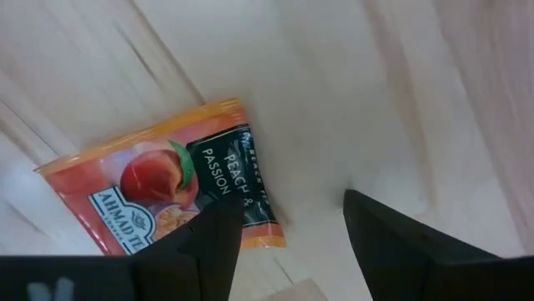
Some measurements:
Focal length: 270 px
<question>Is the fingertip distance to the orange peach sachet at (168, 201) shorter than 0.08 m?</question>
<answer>yes</answer>
